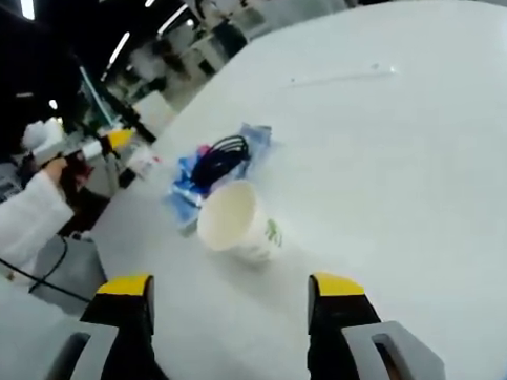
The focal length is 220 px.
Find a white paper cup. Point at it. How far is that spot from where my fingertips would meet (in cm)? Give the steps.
Where the fingertips would meet: pixel (244, 268), depth: about 12.8 cm
White paper cup: pixel (235, 226), depth: about 21.0 cm
Forward = object depth - fingertip depth = 21.0 - 12.8 = 8.2 cm
Right of the fingertips: about -0.2 cm
Down from the fingertips: about -0.8 cm
Total distance = sqrt(forward^2 + right^2 + down^2) = sqrt(8.2^2 + (-0.2)^2 + (-0.8)^2) = 8.2 cm
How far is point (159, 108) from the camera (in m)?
2.076
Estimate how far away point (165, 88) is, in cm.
478.5
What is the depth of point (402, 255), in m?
0.141
